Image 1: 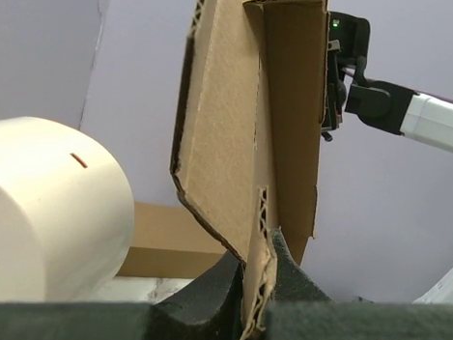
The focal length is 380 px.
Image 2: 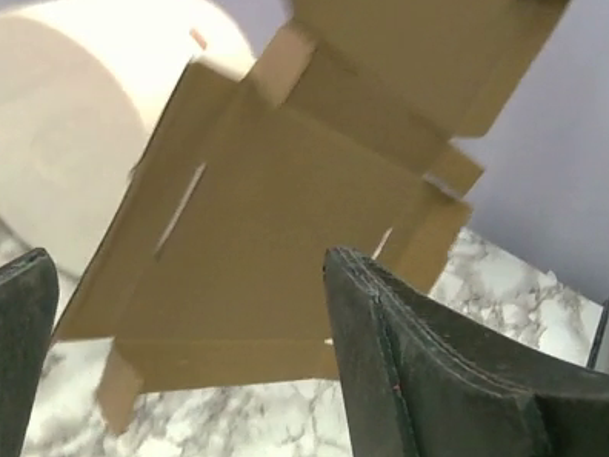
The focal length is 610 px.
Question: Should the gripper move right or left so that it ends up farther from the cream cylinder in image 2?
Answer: Right

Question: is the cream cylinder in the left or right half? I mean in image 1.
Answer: Left

